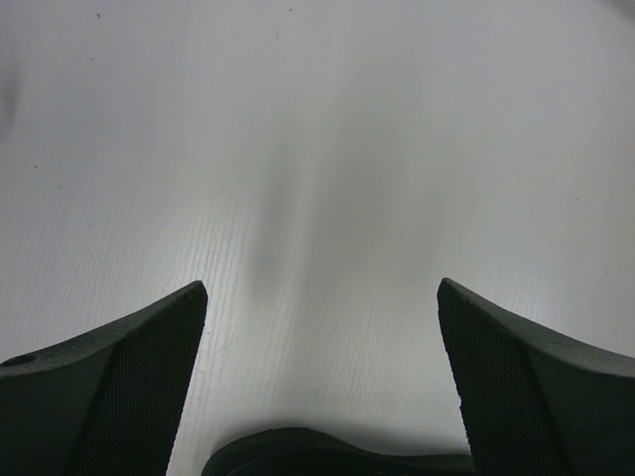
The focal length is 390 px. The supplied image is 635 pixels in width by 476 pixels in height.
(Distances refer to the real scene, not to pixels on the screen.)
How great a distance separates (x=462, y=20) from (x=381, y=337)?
282mm

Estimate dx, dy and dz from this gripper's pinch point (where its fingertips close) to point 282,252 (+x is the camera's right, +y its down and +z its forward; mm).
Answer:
(-31, -8, 164)

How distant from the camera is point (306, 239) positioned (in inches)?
12.42

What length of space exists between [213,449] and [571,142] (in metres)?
0.403

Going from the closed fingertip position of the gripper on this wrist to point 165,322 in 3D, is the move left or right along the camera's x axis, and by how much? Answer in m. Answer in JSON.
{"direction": "left", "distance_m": 0.043}

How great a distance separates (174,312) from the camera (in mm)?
117

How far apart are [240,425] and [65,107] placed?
0.281 meters

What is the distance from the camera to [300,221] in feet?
1.033

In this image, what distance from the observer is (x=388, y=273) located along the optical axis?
0.325 meters

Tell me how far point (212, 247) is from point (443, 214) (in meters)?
0.192

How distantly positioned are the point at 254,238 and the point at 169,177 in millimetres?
81

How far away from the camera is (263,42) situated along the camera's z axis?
0.311 m

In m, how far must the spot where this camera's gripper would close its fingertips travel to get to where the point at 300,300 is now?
0.169

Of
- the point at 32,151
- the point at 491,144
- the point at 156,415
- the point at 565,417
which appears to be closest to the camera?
the point at 565,417

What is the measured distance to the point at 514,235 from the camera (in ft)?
1.115

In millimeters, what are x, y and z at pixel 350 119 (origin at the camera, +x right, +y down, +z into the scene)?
(23, -99, 320)

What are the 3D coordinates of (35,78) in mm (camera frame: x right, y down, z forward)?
(-216, -121, 289)

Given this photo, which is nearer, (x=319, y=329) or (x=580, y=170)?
(x=319, y=329)

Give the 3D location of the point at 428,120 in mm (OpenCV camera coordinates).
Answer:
(89, -101, 329)

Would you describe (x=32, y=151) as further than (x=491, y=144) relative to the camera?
No

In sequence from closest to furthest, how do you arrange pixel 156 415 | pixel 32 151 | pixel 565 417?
pixel 565 417, pixel 156 415, pixel 32 151

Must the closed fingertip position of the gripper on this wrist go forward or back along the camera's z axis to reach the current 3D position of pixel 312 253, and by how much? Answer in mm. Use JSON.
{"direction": "forward", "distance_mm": 167}

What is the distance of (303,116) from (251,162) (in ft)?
0.184

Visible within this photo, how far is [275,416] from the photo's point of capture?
31.2cm

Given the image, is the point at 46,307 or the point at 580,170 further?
the point at 580,170

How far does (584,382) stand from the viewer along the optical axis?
0.209ft

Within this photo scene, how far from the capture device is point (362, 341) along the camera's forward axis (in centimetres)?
32.2
